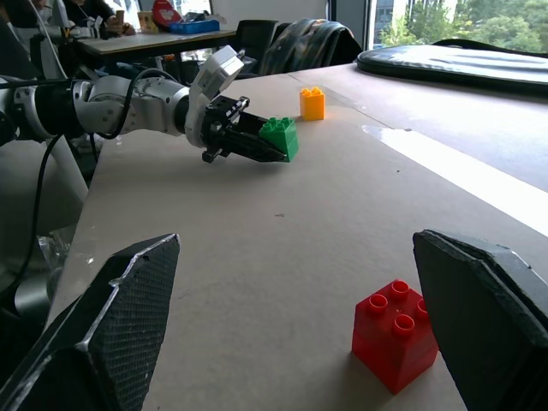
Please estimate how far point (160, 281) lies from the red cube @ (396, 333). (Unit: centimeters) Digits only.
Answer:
11.4
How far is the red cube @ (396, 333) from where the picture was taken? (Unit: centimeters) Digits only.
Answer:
15.1
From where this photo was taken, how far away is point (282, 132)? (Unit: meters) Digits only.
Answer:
0.366
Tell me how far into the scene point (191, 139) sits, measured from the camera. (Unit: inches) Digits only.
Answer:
15.2
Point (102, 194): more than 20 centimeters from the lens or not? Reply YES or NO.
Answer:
YES
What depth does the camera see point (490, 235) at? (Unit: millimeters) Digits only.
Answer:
258
